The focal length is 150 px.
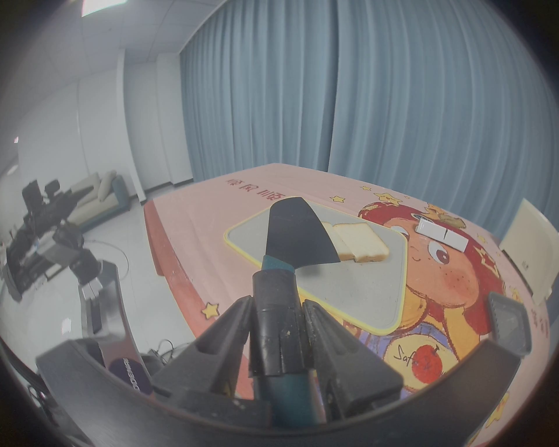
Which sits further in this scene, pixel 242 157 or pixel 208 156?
pixel 208 156

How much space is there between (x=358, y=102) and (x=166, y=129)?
321.0 centimetres

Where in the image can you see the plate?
(509, 322)

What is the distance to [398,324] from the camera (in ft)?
0.358

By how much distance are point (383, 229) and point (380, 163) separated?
855 millimetres

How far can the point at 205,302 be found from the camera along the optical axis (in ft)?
0.454

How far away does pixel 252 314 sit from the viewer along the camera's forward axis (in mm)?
74

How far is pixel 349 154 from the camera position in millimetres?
896

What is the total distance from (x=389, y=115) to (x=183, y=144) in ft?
10.722

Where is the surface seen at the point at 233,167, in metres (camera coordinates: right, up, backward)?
(-0.572, 0.695, -1.773)

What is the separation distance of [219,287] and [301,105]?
3.940 ft

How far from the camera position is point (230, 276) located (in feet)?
0.555

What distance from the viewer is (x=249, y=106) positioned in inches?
48.02

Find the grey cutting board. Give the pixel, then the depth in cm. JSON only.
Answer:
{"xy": [361, 290], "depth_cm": 14.7}

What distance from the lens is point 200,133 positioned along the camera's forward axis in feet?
6.527

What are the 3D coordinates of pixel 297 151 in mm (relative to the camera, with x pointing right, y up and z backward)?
(142, 565, -1115)

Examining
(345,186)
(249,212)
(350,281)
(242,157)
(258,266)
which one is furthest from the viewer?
(242,157)

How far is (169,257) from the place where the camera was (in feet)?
0.619

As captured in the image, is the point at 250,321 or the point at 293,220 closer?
the point at 250,321
